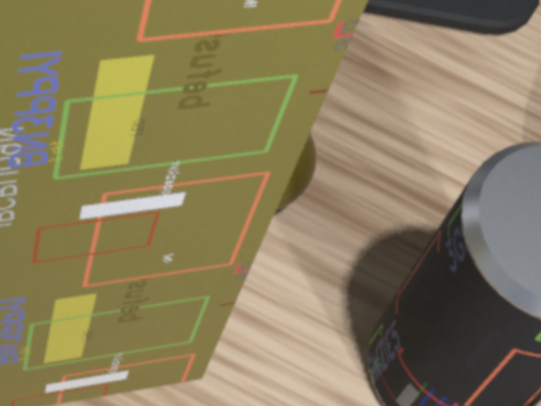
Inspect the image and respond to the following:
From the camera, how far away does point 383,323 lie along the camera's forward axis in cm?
54.2

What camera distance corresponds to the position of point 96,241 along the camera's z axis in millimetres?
417

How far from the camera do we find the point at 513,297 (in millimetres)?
449

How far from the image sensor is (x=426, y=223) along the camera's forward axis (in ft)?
1.96

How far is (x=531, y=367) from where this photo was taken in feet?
1.57

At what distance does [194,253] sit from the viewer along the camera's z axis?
44.2 cm

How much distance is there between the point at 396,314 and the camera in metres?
0.52

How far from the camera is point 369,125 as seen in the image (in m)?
0.61

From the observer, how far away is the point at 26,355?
478 millimetres
